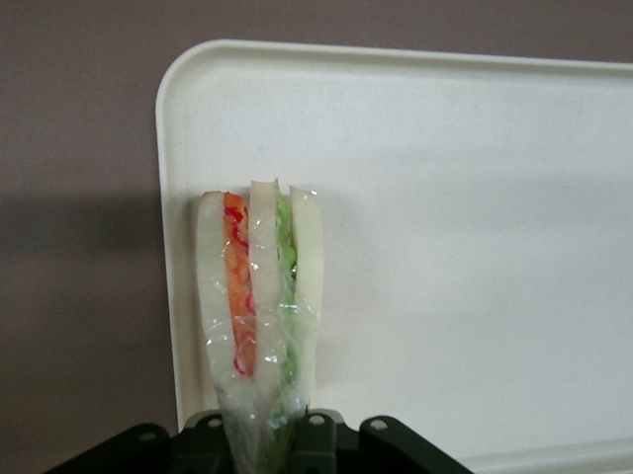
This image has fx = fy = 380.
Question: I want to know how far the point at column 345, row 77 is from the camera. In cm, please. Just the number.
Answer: 20.1

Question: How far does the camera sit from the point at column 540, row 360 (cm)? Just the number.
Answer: 25.2

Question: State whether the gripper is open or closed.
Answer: Closed around the sandwich's wrapping.

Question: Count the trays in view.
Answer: There is one tray in view.

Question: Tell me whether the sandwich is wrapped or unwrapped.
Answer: The sandwich is wrapped in clear plastic.

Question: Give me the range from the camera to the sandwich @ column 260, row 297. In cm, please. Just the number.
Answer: 13.3

